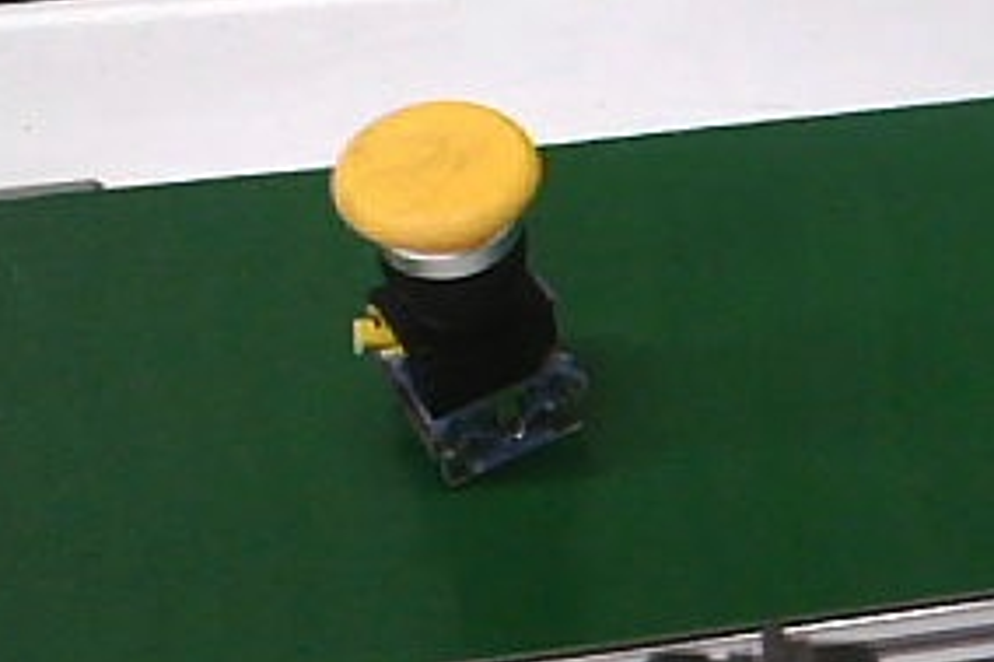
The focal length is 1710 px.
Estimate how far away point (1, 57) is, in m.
0.564
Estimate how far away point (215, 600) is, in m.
0.343
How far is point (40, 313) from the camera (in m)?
0.394
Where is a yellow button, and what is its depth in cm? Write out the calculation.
Location: (446, 173)
Opposite edges: (334, 178), (540, 178)
Size in pixels = 540 - 334 = 206 px
Real size ≈ 3.8 cm
Distance from the camera = focal length * real size / size in pixels = 1710 * 3.8 / 206 = 31.5 cm
